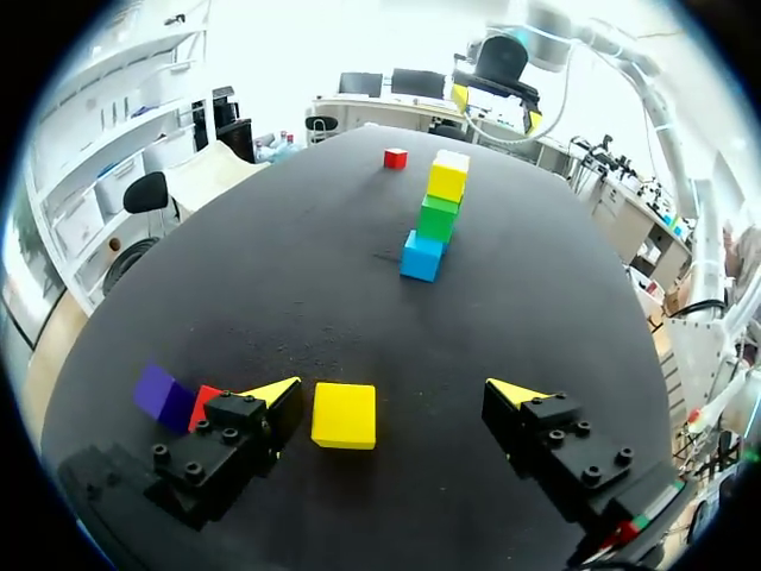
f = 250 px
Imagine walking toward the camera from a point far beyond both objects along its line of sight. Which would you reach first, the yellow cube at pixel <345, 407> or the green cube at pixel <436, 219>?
The green cube
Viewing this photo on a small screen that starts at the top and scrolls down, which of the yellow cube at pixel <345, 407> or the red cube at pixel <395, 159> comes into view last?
The yellow cube
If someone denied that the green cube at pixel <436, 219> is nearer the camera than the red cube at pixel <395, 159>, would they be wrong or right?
Wrong
